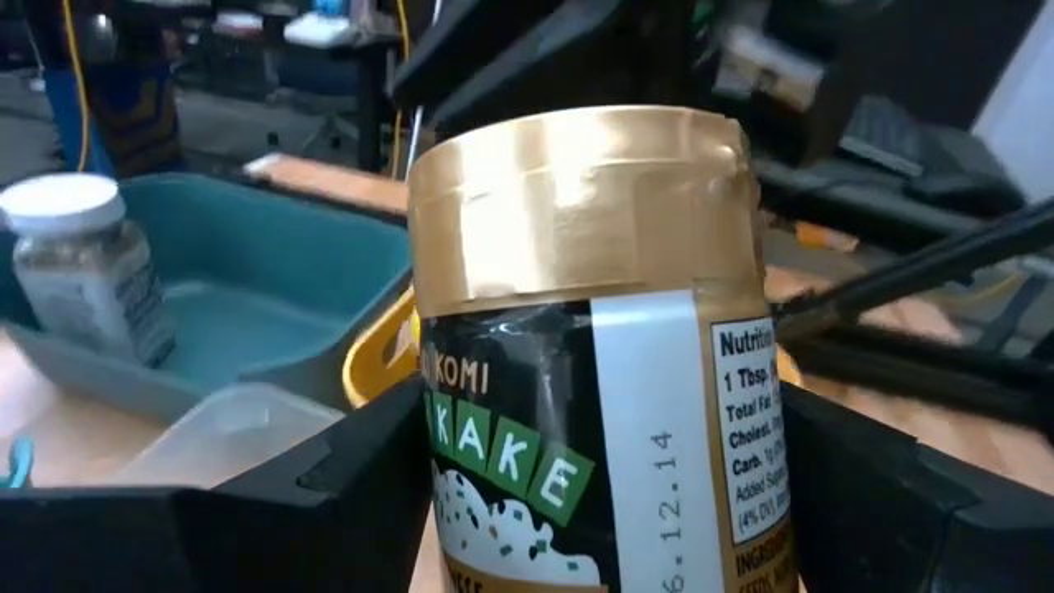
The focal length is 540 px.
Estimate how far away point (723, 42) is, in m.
0.157
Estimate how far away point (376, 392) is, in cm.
24.7
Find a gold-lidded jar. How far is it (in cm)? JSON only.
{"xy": [598, 336], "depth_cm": 6.8}
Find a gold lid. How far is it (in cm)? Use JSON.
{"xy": [590, 200], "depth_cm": 6.9}
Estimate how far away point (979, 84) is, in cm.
218.2
